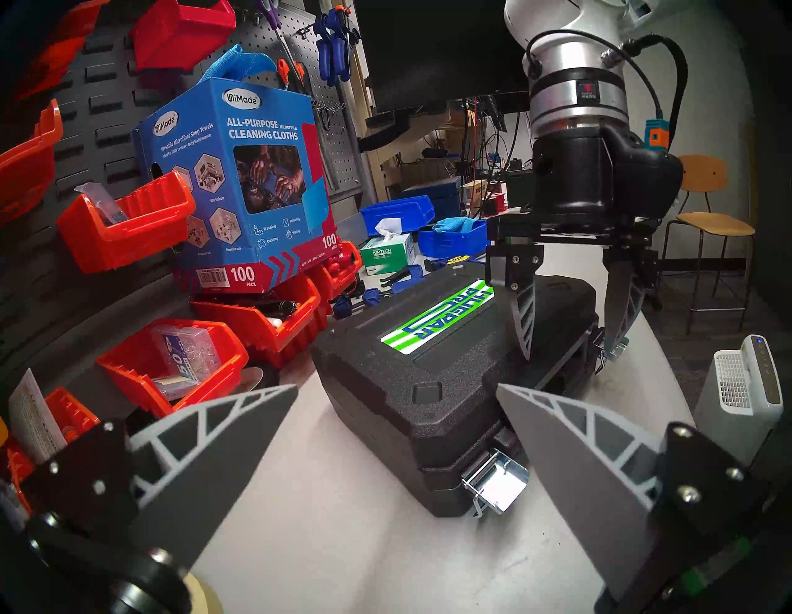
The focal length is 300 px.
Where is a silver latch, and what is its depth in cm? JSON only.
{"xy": [499, 480], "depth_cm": 19.5}
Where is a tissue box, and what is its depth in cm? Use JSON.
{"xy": [240, 141], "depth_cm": 29.8}
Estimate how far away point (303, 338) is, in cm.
52.5
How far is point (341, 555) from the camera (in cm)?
22.0
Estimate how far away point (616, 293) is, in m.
0.238
